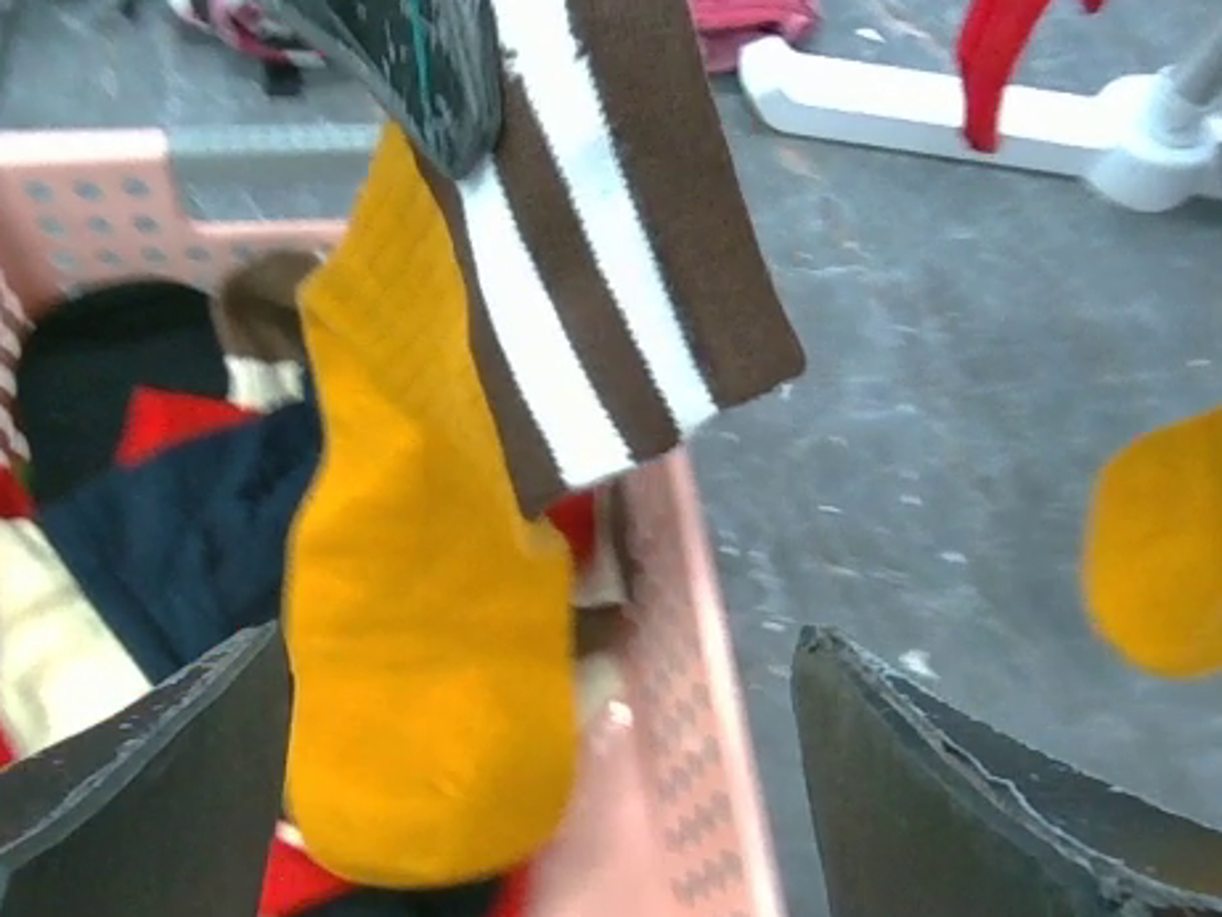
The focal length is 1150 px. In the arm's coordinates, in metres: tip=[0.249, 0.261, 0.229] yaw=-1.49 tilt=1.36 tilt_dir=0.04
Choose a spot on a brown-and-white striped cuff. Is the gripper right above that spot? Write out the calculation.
Brown-and-white striped cuff: pixel (632, 332)
Where the gripper would land: (449, 886)
Offset right in the image ≈ 0.014 m
Offset up in the image ≈ 0.054 m
Image right, in the arm's axes = (cos(yaw), sin(yaw)) = (cos(-1.49), sin(-1.49)) = (0.081, -0.997)
Image up, in the arm's axes = (-sin(yaw), cos(yaw)) = (0.997, 0.081)
Move = offset right * image right + offset up * image up = 0.014 * (0.081, -0.997) + 0.054 * (0.997, 0.081) = (0.055, -0.010) m
Target = tip + move = (0.249, 0.261) + (0.055, -0.010) = (0.304, 0.251) m
Distance to move = sqrt(0.055^2 + (-0.010)^2) = 0.056 m
Lined up (within 0.02 m)? 0.056 >= 0.02, so no
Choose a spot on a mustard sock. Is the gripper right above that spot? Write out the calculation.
Mustard sock: pixel (430, 616)
Where the gripper would land: (449, 886)
Offset right in the image ≈ -0.010 m
Offset up in the image ≈ 0.065 m
Image right, in the arm's axes = (cos(yaw), sin(yaw)) = (cos(-1.49), sin(-1.49)) = (0.081, -0.997)
Image up, in the arm's axes = (-sin(yaw), cos(yaw)) = (0.997, 0.081)
Move = offset right * image right + offset up * image up = -0.010 * (0.081, -0.997) + 0.065 * (0.997, 0.081) = (0.064, 0.015) m
Target = tip + move = (0.249, 0.261) + (0.064, 0.015) = (0.313, 0.276) m
Distance to move = sqrt(0.064^2 + 0.015^2) = 0.066 m
Lined up (within 0.02 m)? 0.066 >= 0.02, so no
